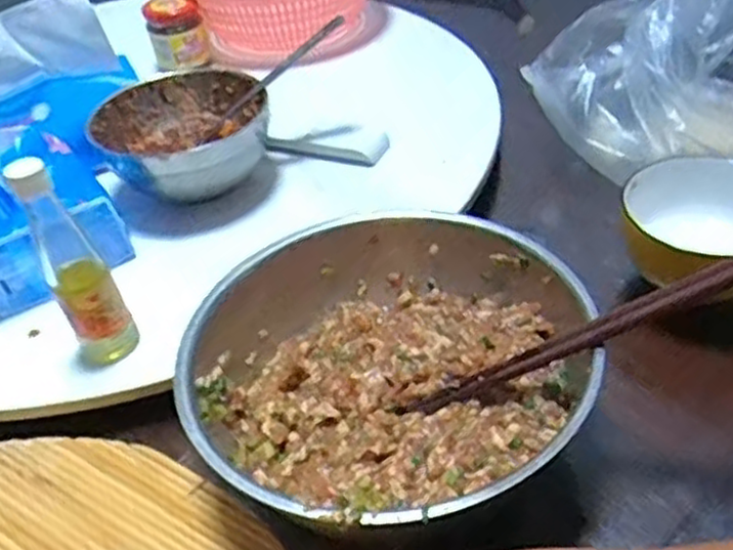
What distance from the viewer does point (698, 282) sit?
35.0 centimetres

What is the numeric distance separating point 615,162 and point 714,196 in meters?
0.079

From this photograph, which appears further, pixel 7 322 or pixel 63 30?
pixel 63 30

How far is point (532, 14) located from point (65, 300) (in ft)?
3.856

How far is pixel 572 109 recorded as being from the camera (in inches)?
23.29

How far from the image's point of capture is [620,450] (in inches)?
16.80

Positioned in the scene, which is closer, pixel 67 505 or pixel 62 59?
pixel 67 505

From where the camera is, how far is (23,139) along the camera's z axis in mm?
606

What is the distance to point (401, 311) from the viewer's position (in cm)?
49.1

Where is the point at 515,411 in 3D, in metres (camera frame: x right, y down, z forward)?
(0.083, 0.075, 0.405)

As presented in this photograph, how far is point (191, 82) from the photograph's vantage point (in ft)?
2.157

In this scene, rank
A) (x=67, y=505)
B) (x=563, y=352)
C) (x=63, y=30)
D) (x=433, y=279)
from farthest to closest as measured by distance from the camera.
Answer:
(x=63, y=30) > (x=433, y=279) > (x=67, y=505) > (x=563, y=352)

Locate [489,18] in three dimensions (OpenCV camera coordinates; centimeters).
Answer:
(24.8, -50.9, 149.4)

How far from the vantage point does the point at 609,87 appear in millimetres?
590

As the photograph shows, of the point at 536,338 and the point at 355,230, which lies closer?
the point at 536,338

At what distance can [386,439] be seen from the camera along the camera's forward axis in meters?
0.415

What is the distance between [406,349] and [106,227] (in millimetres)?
247

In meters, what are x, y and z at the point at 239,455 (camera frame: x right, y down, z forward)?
(-0.070, 0.100, 0.420)

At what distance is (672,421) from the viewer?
1.456 ft

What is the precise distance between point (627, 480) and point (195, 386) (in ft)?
0.811

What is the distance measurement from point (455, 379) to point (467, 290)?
76mm

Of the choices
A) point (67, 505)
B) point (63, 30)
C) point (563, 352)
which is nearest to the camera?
point (563, 352)

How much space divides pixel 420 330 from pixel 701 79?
0.273 meters
